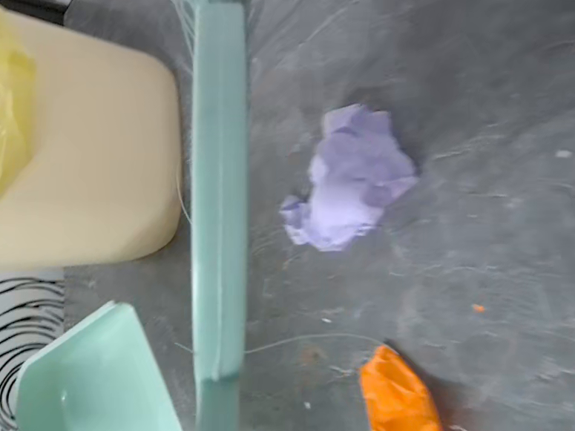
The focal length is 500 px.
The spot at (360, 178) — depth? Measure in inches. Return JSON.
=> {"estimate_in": 9.8}
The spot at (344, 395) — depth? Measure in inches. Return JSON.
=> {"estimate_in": 11.8}
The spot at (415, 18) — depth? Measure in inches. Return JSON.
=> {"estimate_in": 10.6}
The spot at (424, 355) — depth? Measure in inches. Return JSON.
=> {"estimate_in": 10.4}
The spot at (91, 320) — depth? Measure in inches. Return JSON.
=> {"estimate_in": 10.5}
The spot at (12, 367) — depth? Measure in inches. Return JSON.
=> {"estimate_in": 26.5}
